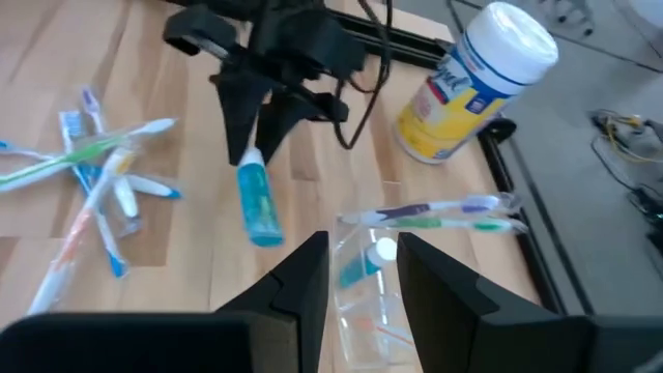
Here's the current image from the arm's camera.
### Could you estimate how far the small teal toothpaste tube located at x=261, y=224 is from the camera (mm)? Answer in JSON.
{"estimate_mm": 248}

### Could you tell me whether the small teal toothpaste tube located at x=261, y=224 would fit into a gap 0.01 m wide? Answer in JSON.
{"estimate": false}

